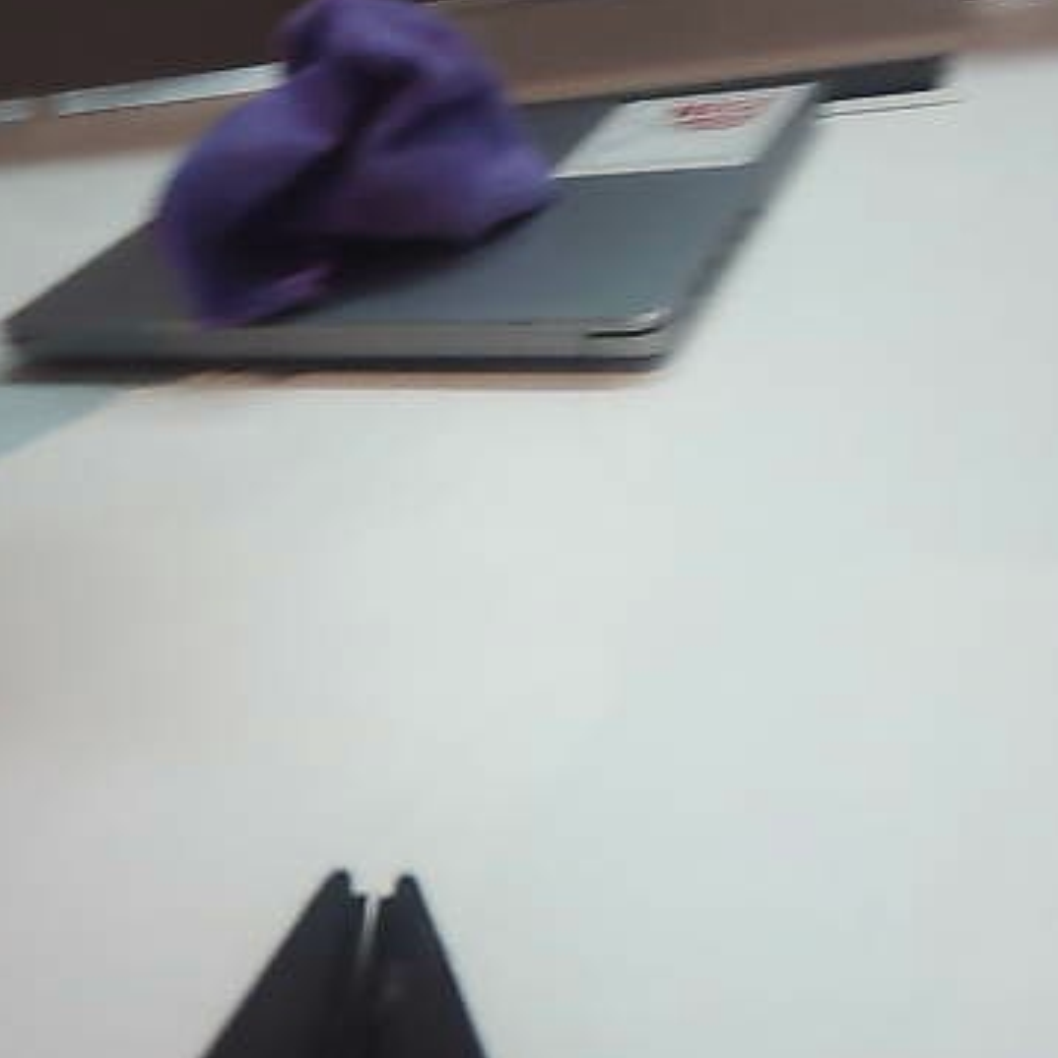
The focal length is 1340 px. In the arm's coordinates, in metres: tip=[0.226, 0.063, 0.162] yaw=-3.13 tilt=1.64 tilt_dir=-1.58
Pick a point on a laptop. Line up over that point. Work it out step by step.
Laptop: pixel (598, 279)
Where the gripper would land: below the picture
Gap right in the picture ~ 0.013 m
Gap up in the picture ~ 0.392 m
Picture right, in the arm's axes = (cos(yaw), sin(yaw)) = (cos(-3.13), sin(-3.13)) = (-1.000, -0.012)
Picture up, in the arm's axes = (-sin(yaw), cos(yaw)) = (0.012, -1.000)
Move = gap right * picture right + gap up * picture up = 0.013 * (-1.000, -0.012) + 0.392 * (0.012, -1.000) = (-0.008, -0.392) m
New position = tip + move = (0.226, 0.063) + (-0.008, -0.392) = (0.218, -0.329) m
Length of the move = sqrt((-0.008)**2 + (-0.392)**2) = 0.392 m
Lined up to begin with (within 0.02 m)? 0.392 >= 0.02, so no
